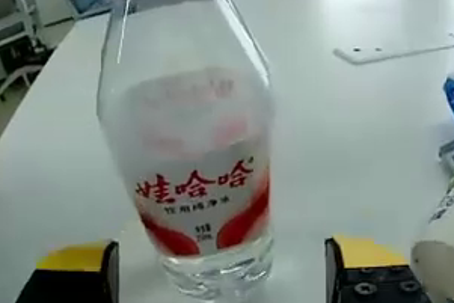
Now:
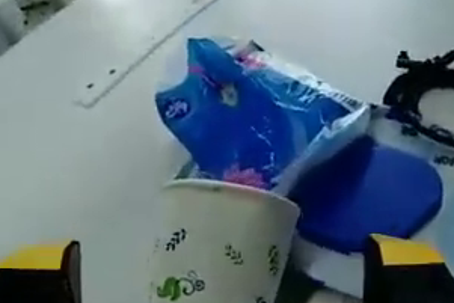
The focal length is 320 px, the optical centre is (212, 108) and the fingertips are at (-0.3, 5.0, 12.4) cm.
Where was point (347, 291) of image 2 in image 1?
out of view
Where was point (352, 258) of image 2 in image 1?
out of view
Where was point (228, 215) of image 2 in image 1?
out of view
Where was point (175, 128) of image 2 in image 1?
out of view
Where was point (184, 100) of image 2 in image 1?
out of view
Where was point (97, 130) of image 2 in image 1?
[363, 88]
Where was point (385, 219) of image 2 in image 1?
out of view
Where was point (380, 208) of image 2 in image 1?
out of view
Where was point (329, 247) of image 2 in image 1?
out of view
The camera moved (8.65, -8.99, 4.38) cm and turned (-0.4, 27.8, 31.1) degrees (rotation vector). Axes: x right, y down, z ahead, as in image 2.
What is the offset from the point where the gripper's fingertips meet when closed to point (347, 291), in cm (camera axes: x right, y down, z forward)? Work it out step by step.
In image 1: out of view, so can't triangulate
Estimated depth ≈ 13.0 cm
Right of the camera ≈ 6.7 cm
Down from the camera ≈ 9.1 cm
From the fingertips = (right, down, depth) - fingertips = (6.7, 9.1, 13.0) - (-0.3, 5.0, 12.4) = (7.0, 4.1, 0.6) cm
Between the fingers? no
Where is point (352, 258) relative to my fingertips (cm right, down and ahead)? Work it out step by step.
In image 1: out of view, so can't triangulate
Estimated depth ≈ 14.5 cm
Right of the camera ≈ 7.4 cm
Down from the camera ≈ 8.0 cm
From the fingertips = (right, down, depth) - fingertips = (7.4, 8.0, 14.5) - (-0.3, 5.0, 12.4) = (7.7, 3.0, 2.1) cm
Between the fingers? no
